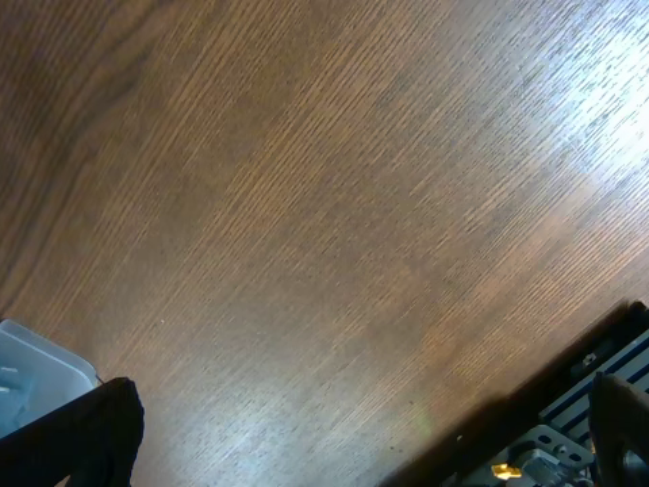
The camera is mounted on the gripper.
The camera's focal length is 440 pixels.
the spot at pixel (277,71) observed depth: 216 mm.
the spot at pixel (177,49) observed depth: 212 mm.
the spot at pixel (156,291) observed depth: 275 mm.
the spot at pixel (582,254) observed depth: 262 mm.
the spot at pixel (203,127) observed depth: 229 mm.
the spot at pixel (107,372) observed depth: 306 mm.
